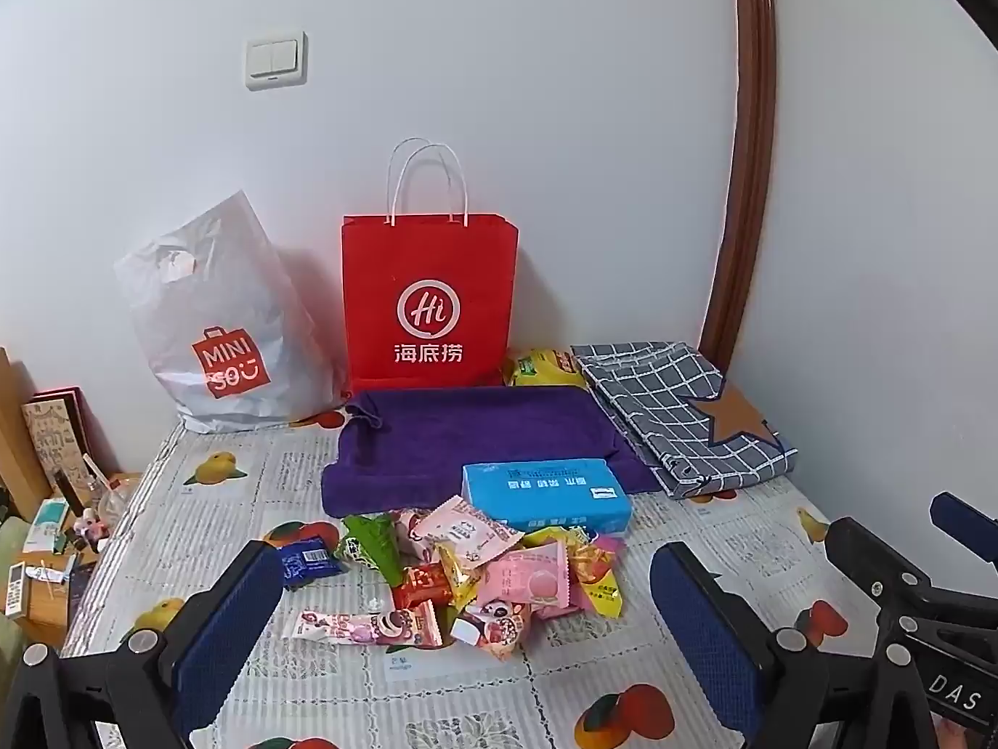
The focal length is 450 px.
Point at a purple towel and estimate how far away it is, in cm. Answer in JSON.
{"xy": [404, 446], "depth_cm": 56.5}
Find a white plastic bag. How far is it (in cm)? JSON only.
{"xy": [223, 325], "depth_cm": 48.5}
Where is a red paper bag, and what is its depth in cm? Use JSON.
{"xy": [425, 282], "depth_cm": 56.1}
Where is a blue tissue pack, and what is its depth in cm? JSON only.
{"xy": [574, 492], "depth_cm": 41.2}
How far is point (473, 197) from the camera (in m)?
0.607
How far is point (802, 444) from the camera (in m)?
0.608
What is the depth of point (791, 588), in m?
0.356
